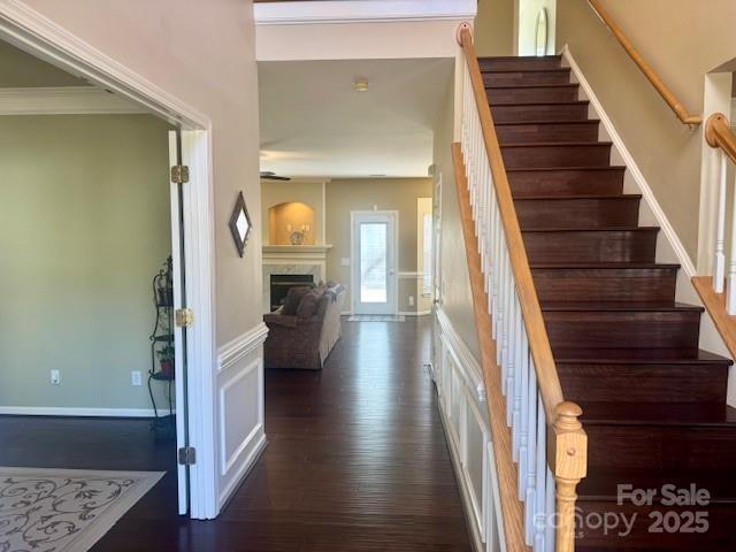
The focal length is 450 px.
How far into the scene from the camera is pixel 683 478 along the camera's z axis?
5.54 feet

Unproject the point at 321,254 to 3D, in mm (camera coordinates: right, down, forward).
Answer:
(-947, -433, 9133)

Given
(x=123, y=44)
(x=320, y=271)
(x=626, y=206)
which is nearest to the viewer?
(x=123, y=44)

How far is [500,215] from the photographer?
1579 millimetres

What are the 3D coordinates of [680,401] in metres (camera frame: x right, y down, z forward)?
(1.34, 0.54, 1.93)

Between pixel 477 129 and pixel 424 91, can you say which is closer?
pixel 477 129

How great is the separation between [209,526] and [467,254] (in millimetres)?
1942

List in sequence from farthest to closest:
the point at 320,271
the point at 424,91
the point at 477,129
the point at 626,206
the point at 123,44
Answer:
the point at 320,271, the point at 424,91, the point at 626,206, the point at 477,129, the point at 123,44

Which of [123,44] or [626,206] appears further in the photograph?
[626,206]

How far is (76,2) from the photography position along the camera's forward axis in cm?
138

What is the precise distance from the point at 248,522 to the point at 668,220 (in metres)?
2.79

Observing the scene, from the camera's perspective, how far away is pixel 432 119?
4.47 meters

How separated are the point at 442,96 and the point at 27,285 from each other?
148 inches

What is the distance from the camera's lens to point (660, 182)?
8.28 feet

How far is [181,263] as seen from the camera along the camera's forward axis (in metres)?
2.32

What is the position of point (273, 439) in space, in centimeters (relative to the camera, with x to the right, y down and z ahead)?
(-72, 124, 339)

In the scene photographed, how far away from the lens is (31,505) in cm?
251

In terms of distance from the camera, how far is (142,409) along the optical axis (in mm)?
3752

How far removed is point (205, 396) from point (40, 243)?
2.45 meters

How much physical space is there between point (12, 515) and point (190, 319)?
147 cm

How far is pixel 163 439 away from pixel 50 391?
1.25 m

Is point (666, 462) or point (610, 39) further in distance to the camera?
point (610, 39)

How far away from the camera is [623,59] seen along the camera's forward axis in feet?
9.68
